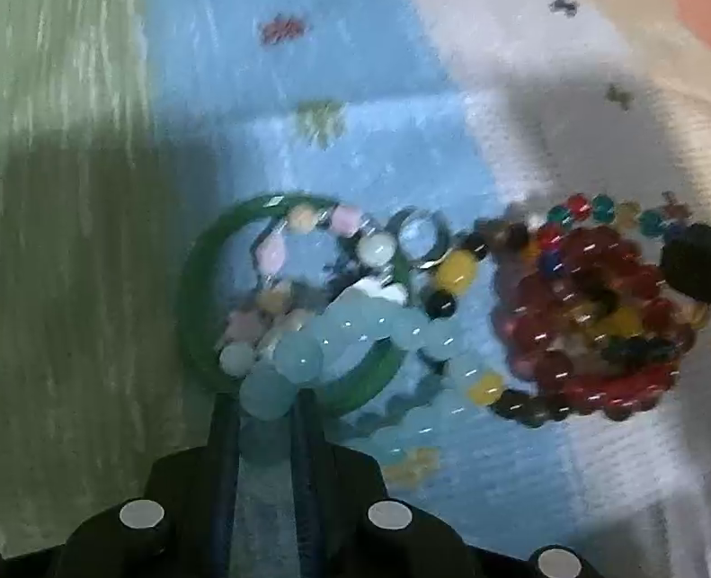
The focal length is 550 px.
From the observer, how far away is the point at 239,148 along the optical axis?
0.184 m

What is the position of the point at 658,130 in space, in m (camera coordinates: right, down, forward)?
(0.143, -0.071, 0.222)

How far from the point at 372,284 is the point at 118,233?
0.082 m

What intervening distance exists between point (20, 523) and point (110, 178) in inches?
4.55

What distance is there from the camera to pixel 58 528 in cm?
12.6

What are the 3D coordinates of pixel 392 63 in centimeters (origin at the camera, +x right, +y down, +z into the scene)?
(1.7, -9.0, 20.9)

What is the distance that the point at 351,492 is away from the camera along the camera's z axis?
0.286 feet

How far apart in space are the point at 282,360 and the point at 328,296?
1.08 inches

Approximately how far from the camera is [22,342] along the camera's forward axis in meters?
0.144

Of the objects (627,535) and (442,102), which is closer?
(627,535)

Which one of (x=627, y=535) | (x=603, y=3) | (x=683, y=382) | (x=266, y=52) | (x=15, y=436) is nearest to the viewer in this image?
(x=15, y=436)

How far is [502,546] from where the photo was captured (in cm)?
15.1

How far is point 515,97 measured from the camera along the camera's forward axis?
0.695 feet

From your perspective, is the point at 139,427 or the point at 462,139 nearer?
the point at 139,427

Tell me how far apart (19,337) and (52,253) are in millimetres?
30

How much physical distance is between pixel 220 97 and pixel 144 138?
3.3cm

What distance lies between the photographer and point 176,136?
182 mm

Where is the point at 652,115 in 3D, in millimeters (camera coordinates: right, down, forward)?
(143, -79, 225)

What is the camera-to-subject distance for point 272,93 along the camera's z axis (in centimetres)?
19.5

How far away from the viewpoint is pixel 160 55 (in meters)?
0.194

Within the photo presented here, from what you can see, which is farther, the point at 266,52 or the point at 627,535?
the point at 266,52

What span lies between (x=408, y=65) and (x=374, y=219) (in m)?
0.075

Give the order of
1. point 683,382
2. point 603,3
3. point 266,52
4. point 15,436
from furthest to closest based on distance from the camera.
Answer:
point 603,3 > point 266,52 > point 683,382 > point 15,436
